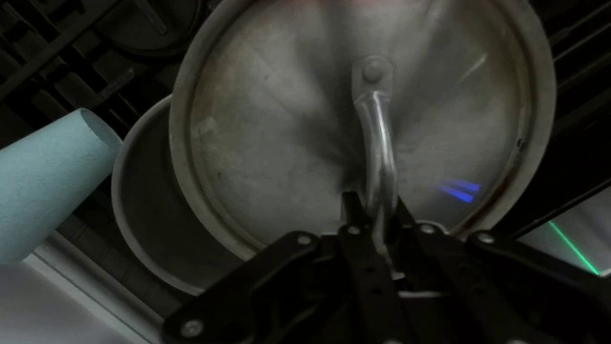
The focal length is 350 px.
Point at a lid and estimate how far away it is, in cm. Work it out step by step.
Position in the image: (266, 133)
Edges: (170, 129), (550, 129)
Size in pixels = 550 − 170 = 380 px
Physical size ≈ 18.4 cm
Distance = focal length × physical size / size in pixels = 350 × 18.4 / 380 = 16.9 cm
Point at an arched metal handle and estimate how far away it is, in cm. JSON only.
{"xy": [372, 68], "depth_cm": 15.1}
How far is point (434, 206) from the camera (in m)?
0.189
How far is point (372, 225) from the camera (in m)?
0.148
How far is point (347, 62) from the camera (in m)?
0.155
